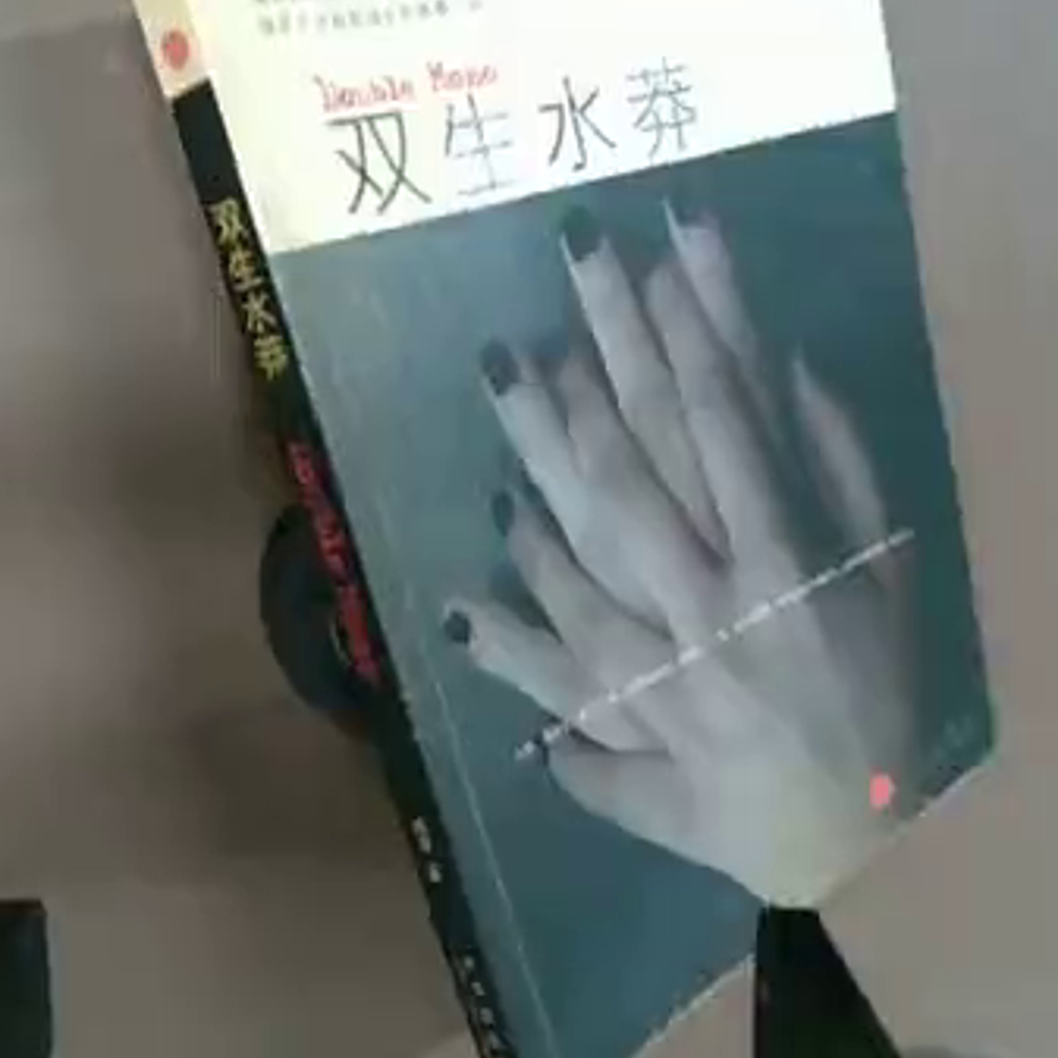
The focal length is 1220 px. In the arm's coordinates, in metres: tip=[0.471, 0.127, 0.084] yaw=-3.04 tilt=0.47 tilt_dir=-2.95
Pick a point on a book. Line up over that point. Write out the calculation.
Book: at (582, 450)
Going straight down, the gripper lands at: (236, 762)
Gap right in the picture ≈ 0.061 m
Gap up in the picture ≈ 0.059 m
Picture right, in the arm's axes = (cos(yaw), sin(yaw)) = (cos(-3.04), sin(-3.04)) = (-0.995, -0.101)
Picture up, in the arm's axes = (-sin(yaw), cos(yaw)) = (0.101, -0.995)
Move = gap right × picture right + gap up × picture up = 0.061 × (-0.995, -0.101) + 0.059 × (0.101, -0.995) = (-0.055, -0.065) m
New position = tip + move = (0.471, 0.127) + (-0.055, -0.065) = (0.416, 0.062) m
Length of the move = √((-0.055)² + (-0.065)²) = 0.085 m
Lined up already (within 0.02 m)? 0.085 ≥ 0.02, so no
